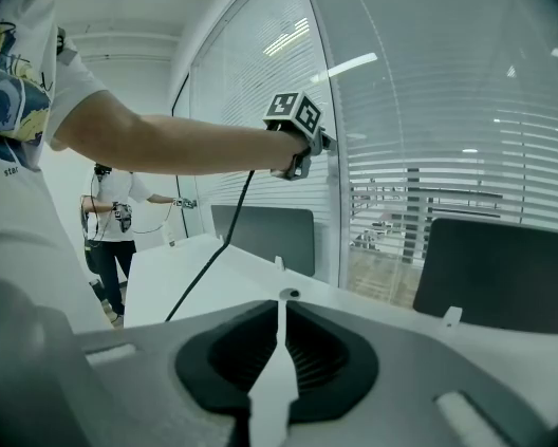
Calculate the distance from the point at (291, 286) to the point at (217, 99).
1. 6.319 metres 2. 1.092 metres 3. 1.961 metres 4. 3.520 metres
2
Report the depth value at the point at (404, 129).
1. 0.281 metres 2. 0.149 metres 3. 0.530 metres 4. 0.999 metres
1
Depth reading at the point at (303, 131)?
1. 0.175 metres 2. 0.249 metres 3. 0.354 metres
2
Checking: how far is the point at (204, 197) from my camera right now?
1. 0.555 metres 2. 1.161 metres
2
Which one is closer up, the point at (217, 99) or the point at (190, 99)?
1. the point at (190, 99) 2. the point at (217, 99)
2
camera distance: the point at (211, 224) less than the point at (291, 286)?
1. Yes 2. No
2
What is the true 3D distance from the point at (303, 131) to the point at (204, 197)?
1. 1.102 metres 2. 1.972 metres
1
